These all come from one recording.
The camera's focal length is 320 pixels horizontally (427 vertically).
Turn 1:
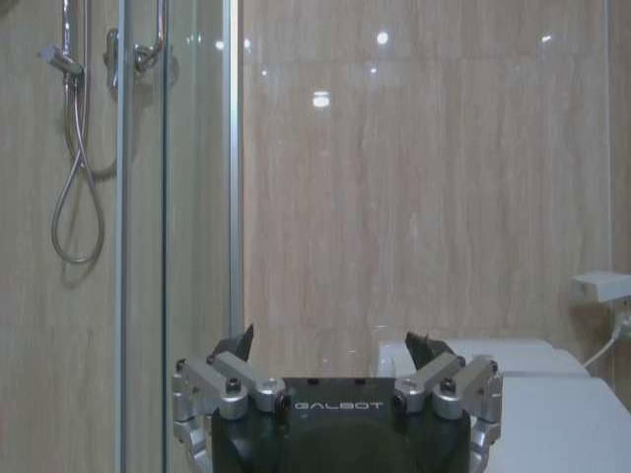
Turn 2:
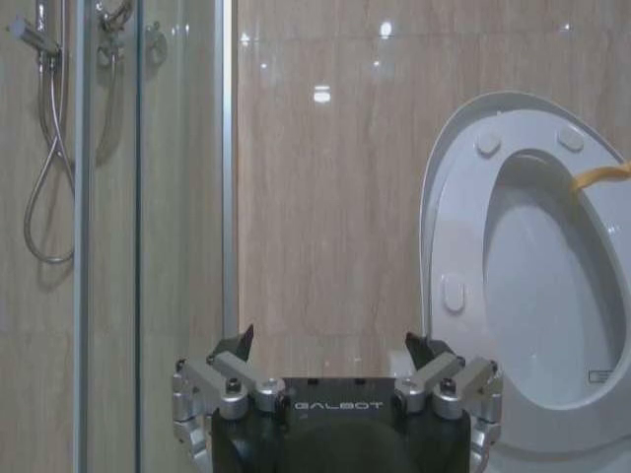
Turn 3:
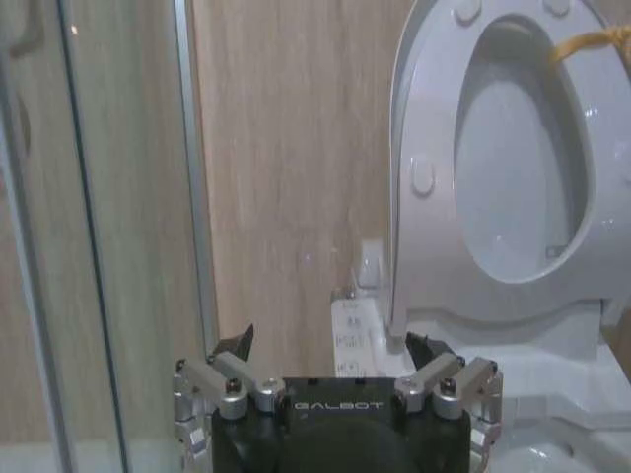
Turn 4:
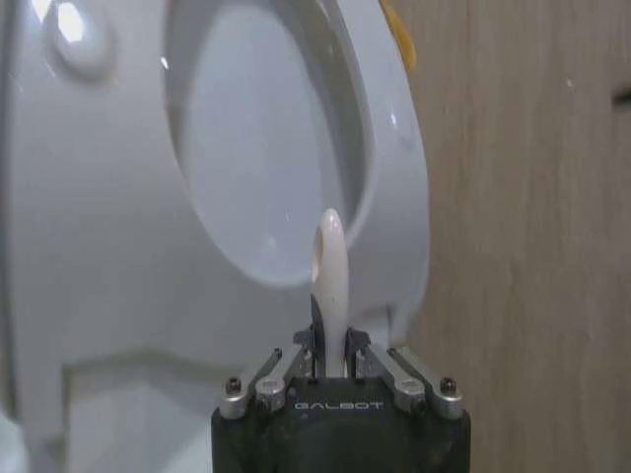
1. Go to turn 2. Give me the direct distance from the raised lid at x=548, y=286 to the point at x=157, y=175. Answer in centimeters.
63.7 cm
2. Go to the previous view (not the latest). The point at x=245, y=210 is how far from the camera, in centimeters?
73.7 cm
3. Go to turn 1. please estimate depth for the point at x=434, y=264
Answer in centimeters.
85.0 cm
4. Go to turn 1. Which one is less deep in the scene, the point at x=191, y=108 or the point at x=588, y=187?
The point at x=191, y=108
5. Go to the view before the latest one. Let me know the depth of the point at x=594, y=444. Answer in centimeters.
40.5 cm
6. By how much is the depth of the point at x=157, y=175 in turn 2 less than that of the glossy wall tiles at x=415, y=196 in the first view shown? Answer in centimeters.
40.5 cm
